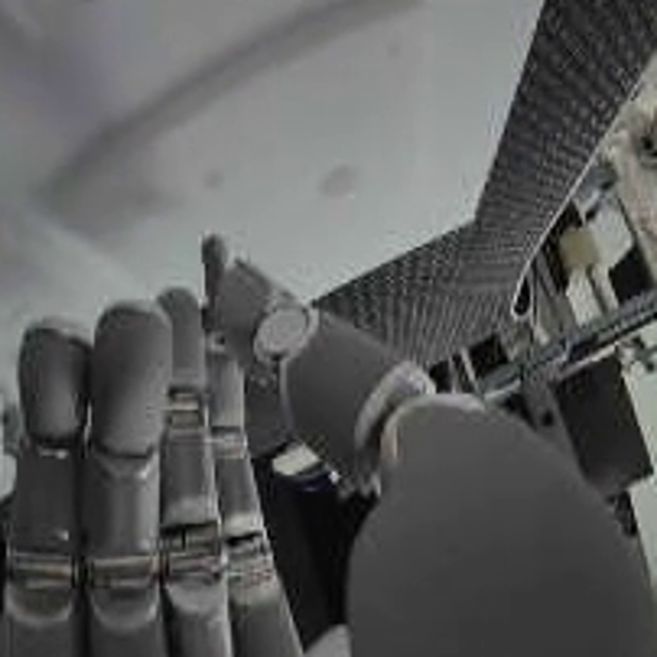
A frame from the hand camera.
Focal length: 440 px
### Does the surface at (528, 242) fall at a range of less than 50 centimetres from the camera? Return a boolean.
true

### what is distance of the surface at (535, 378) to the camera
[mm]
1168 millimetres

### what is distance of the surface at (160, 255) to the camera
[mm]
157 millimetres

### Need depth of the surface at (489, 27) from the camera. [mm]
134 millimetres

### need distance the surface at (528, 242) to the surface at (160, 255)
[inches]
12.3 inches

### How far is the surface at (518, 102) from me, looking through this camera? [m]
0.185 metres

